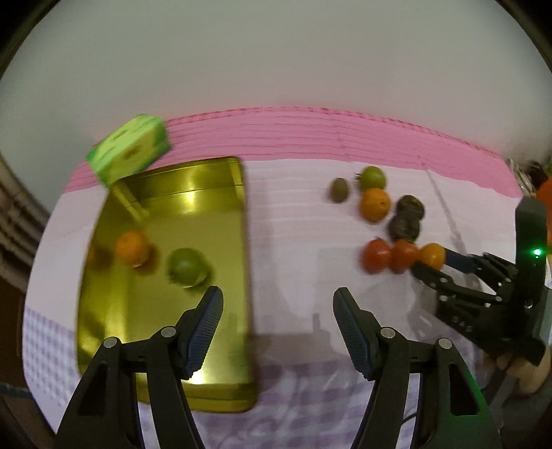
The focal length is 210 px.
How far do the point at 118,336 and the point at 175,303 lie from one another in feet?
0.28

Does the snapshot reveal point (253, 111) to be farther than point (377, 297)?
Yes

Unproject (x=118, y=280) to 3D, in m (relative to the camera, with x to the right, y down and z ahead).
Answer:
(-0.181, 0.054, 0.191)

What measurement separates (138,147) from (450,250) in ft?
1.42

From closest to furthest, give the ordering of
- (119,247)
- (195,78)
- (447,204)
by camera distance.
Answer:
(119,247) → (447,204) → (195,78)

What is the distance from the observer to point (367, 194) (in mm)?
217

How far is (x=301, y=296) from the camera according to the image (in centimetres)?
19.0

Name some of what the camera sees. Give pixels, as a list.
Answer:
- gold tray (241, 241)

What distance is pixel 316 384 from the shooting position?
14.8 cm

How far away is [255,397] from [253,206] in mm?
196

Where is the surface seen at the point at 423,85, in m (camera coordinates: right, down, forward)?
(0.292, -0.294, 0.268)

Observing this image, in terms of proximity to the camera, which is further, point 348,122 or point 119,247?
point 348,122

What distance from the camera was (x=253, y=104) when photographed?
34.2 centimetres

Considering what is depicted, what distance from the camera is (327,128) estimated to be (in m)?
0.32

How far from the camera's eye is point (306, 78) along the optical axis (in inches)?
11.74

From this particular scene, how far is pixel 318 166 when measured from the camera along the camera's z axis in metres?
0.28

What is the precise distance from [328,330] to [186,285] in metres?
0.13

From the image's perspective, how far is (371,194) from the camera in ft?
0.70
